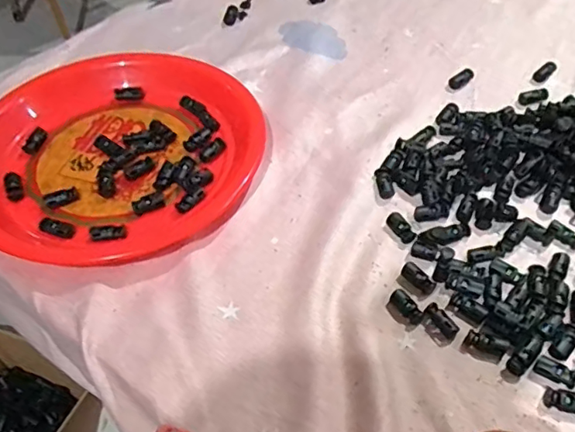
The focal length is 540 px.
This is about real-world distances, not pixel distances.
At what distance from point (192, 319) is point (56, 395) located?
52.7 cm

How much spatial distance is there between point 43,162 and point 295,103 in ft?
0.782

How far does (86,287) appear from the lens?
398 millimetres

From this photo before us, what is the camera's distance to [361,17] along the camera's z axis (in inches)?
25.43

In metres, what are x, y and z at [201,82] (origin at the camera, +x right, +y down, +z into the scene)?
(-0.080, -0.121, 0.524)

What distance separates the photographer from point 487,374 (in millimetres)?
351

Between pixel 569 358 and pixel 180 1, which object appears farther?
pixel 180 1

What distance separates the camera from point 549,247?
1.370 ft

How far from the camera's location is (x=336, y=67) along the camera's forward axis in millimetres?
582

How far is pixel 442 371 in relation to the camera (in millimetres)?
354

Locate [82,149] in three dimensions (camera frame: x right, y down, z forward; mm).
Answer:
(-185, -58, 503)

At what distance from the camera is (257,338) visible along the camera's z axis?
377 millimetres

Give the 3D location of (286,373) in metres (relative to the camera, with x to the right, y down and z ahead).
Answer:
(-0.001, 0.107, 0.354)

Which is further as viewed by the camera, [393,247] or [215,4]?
[215,4]

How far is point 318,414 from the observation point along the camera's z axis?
1.091 feet

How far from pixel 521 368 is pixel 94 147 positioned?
1.307 feet

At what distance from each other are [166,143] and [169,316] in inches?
7.01

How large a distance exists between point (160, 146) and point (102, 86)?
101mm

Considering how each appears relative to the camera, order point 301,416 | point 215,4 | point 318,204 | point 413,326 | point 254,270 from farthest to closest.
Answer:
point 215,4, point 318,204, point 254,270, point 413,326, point 301,416

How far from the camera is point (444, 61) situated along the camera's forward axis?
585mm

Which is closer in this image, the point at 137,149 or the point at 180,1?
the point at 137,149

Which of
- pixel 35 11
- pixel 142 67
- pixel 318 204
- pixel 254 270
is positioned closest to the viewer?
pixel 254 270

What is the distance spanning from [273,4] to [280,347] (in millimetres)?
447
